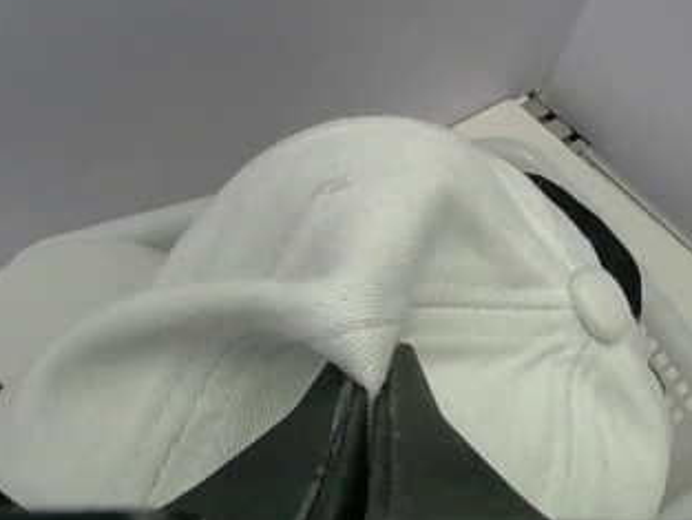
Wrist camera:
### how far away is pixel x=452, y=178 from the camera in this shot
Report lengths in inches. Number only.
6.5

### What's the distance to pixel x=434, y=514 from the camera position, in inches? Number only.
3.0

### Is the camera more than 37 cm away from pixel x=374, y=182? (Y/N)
N

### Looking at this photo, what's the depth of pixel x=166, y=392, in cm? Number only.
15.7

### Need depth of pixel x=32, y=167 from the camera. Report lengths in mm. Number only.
441

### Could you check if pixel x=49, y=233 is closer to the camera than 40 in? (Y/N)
Y

